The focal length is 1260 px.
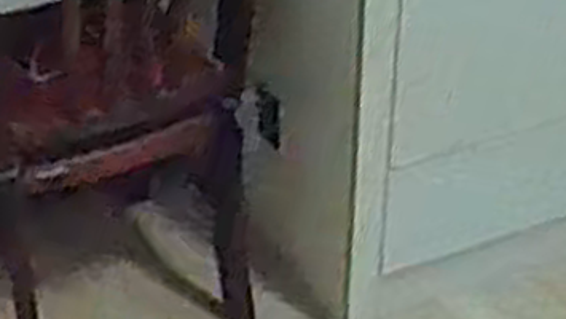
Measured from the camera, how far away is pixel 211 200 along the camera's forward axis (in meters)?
2.124

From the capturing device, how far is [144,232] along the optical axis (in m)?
2.211

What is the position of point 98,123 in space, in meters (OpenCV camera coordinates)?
(-0.264, -0.051, 1.793)

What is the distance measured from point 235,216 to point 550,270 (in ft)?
1.725

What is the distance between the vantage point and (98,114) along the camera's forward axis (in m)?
1.779

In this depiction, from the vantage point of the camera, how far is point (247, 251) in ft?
7.075

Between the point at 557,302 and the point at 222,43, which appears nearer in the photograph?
the point at 222,43

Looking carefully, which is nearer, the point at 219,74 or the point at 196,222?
the point at 219,74

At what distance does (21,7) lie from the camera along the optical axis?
63.81 inches

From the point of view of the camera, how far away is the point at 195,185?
213.3 centimetres

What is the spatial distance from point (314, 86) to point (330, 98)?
35 mm

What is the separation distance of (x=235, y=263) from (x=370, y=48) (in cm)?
47.0

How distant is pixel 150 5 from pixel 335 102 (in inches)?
17.45

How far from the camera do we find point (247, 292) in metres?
2.142

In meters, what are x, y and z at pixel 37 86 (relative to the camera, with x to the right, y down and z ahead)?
(-0.340, -0.100, 1.727)

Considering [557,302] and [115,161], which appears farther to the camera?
[557,302]

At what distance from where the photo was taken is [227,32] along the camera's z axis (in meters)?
1.851

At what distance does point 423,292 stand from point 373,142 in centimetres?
27.2

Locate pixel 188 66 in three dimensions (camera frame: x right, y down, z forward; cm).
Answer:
(-13.7, -13.7, 184.6)

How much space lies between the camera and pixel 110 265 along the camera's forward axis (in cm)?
220.7

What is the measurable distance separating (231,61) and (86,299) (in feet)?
1.739
